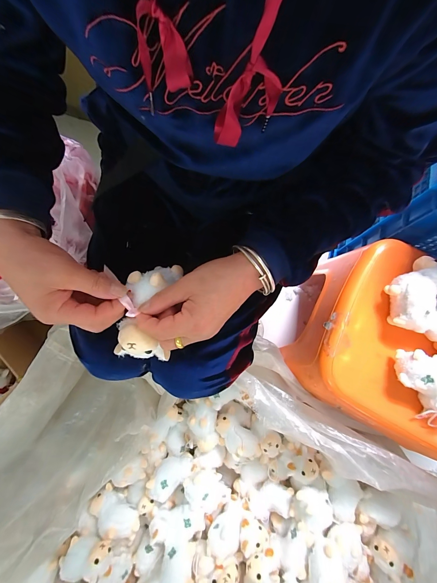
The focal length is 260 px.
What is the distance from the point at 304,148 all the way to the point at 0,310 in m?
0.56

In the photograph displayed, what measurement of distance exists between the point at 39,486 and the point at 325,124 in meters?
0.79

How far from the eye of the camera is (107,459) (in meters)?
0.60

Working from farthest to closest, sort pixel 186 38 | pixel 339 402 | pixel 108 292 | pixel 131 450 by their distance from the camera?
pixel 131 450 → pixel 339 402 → pixel 108 292 → pixel 186 38

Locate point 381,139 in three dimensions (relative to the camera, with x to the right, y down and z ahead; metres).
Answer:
(0.161, -0.150, 0.257)

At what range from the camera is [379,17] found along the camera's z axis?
164mm

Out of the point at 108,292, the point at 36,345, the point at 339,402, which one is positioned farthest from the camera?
the point at 36,345

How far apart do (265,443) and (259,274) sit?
553 mm

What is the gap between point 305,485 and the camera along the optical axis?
0.57 meters

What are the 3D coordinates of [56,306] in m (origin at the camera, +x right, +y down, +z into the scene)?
(-0.157, 0.015, 0.253)

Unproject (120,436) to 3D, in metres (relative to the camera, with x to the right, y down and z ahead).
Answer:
(-0.202, 0.298, 0.537)

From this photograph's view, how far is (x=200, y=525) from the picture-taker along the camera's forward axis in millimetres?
584

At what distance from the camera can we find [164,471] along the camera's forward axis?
615 millimetres

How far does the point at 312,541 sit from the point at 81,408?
1.871 feet

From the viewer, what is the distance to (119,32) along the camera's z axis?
199mm

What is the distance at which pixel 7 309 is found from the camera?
47.9 centimetres

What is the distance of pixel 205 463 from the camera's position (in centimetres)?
64.6

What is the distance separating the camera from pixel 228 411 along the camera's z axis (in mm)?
669

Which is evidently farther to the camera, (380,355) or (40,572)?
(40,572)

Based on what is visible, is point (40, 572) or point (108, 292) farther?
point (40, 572)

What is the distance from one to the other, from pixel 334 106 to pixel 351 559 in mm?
791

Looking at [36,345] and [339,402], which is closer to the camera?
[339,402]
